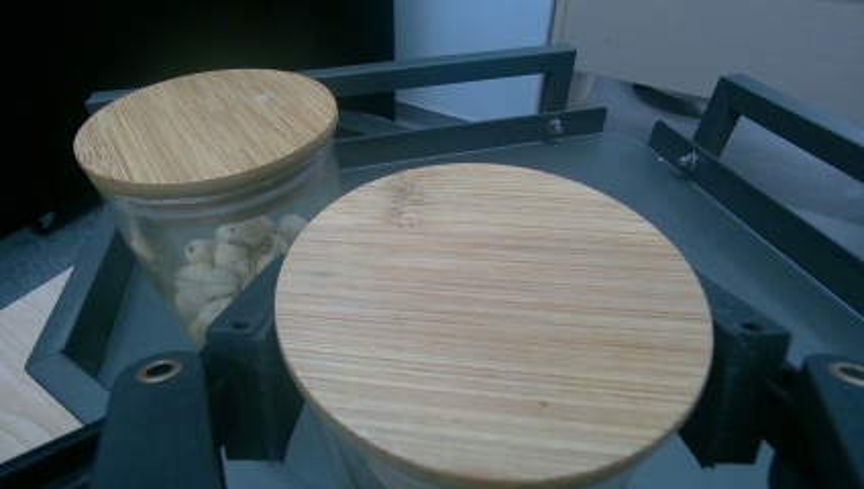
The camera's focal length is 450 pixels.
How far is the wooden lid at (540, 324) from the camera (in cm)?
6.8
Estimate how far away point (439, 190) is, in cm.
9.1
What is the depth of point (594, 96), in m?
1.970
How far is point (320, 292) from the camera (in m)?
0.071
